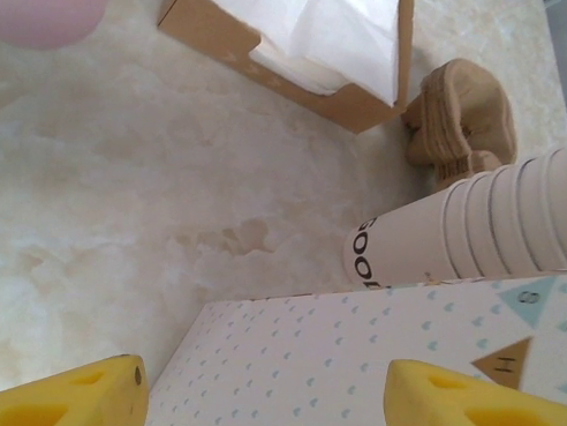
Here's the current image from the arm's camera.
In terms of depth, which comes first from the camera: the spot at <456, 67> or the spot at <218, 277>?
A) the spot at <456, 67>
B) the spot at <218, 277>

B) the spot at <218, 277>

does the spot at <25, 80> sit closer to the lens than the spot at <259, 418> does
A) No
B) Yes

A) No

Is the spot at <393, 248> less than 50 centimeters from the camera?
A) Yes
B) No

A) Yes

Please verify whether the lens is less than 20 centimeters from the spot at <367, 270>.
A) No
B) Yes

A) No

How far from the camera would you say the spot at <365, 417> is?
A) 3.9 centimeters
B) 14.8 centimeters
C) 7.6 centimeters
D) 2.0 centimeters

B) 14.8 centimeters

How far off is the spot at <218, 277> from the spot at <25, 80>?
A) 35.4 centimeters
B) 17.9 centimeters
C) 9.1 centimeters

B) 17.9 centimeters

